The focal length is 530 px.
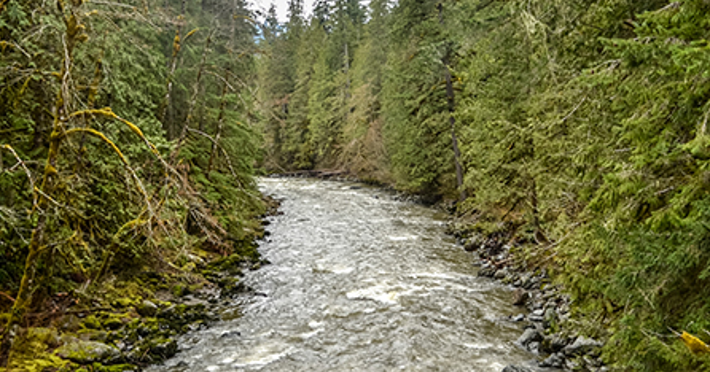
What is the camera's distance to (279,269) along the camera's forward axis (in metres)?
17.2

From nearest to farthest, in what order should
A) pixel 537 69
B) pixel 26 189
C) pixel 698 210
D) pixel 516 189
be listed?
pixel 698 210 < pixel 26 189 < pixel 537 69 < pixel 516 189

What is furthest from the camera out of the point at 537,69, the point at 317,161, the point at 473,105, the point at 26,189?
the point at 317,161

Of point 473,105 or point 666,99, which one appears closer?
point 666,99

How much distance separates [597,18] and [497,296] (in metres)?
7.87

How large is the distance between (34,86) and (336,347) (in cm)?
767

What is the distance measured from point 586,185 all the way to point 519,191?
881 cm

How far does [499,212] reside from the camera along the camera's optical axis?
21.4m

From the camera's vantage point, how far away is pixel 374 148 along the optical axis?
40.4 meters

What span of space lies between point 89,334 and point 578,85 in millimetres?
9780

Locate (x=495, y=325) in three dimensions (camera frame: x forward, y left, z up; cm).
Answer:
(1175, -312, -310)

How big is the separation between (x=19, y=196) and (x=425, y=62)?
19.7 meters

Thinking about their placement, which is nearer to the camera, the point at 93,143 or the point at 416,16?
the point at 93,143

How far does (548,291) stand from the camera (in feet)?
43.6

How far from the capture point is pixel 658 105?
17.3ft

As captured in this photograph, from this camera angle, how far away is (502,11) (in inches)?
465

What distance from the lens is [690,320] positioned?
4895mm

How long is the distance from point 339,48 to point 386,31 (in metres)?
13.6

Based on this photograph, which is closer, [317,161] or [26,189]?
[26,189]

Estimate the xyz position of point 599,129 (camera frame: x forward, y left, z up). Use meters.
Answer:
(7.59, -3.38, 0.77)

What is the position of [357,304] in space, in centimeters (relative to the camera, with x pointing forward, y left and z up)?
(1328, -5, -300)

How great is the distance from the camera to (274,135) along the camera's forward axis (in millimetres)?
55605

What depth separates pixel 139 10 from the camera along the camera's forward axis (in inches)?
294
